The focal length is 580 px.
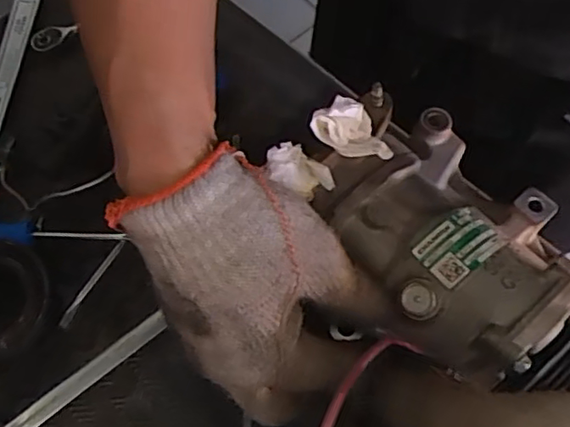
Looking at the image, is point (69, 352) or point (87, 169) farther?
point (87, 169)

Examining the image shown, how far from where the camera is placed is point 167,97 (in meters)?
0.265

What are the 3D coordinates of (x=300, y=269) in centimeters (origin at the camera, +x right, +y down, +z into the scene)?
(0.7, 2.5, 26.4)

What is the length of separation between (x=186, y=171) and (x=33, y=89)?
0.320 meters

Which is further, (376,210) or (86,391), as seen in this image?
(86,391)

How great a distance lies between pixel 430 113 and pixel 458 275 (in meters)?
0.114

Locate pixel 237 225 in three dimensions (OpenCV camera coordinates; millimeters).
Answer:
(-21, 5, 257)

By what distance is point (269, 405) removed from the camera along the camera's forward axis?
0.298 meters

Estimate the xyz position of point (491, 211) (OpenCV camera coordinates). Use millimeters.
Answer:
(121, -1, 355)

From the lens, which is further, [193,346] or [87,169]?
[87,169]

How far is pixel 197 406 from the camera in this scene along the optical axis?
0.401 m

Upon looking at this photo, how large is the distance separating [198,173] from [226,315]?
0.212ft

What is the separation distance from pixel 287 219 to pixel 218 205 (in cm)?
3.3

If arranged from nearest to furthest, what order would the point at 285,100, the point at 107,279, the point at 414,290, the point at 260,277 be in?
the point at 260,277
the point at 414,290
the point at 107,279
the point at 285,100

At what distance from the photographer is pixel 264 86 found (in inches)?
19.73

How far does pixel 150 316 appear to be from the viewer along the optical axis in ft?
1.389

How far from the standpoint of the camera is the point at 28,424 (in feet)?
1.266

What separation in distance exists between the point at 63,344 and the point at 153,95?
23.6cm

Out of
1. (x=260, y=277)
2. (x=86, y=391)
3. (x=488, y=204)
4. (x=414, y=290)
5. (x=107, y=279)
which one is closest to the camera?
(x=260, y=277)

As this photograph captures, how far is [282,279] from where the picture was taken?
0.259m

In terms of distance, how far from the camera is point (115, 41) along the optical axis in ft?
0.890

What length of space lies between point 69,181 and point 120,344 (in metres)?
0.139

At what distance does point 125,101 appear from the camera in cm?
26.5
